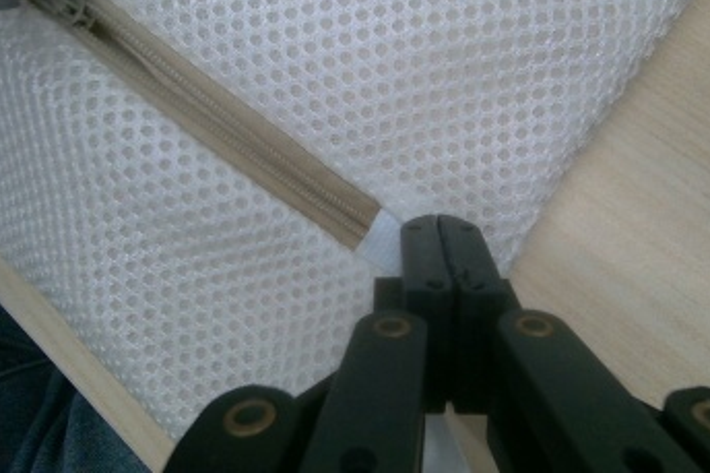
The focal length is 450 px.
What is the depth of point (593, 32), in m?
0.110
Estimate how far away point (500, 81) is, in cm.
11.1
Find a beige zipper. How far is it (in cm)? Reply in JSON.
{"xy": [215, 133], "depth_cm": 11.7}
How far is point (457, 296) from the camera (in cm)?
7.2
